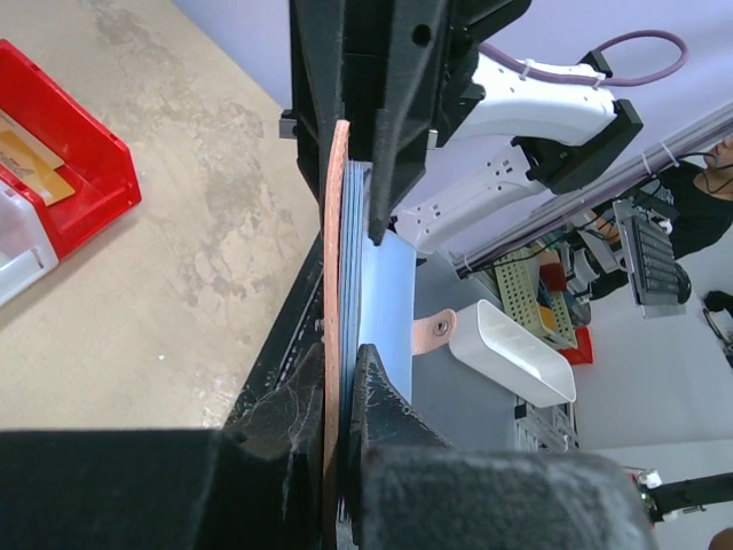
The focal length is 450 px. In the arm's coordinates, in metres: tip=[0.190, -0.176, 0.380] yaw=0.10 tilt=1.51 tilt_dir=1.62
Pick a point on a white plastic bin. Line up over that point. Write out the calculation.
White plastic bin: pixel (14, 261)
Where the gripper would land: (70, 513)
Gap right in the image ≈ -0.121 m
Gap up in the image ≈ 0.173 m
Image right, in the arm's axes = (cos(yaw), sin(yaw)) = (cos(0.10), sin(0.10)) = (0.995, 0.100)
Image up, in the arm's axes = (-sin(yaw), cos(yaw)) = (-0.100, 0.995)
Move = gap right * image right + gap up * image up = -0.121 * (0.995, 0.100) + 0.173 * (-0.100, 0.995) = (-0.138, 0.160) m
Target = tip + move = (0.190, -0.176) + (-0.138, 0.160) = (0.052, -0.016) m
Length of the move = sqrt((-0.138)^2 + 0.160^2) = 0.211 m
Lined up before moving (within 0.02 m)? 0.211 >= 0.02, so no
